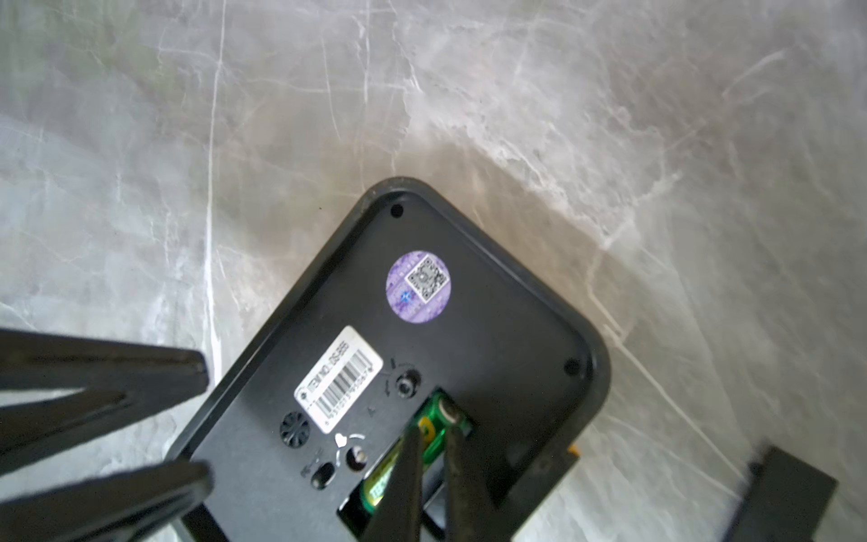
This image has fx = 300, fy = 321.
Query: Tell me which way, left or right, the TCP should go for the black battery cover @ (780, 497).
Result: right
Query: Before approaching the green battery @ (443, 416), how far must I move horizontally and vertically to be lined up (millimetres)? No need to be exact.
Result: 3 to the right, 4 up
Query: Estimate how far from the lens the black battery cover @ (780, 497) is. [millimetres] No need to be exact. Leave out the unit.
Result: 107
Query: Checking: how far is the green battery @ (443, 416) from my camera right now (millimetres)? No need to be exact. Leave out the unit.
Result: 98
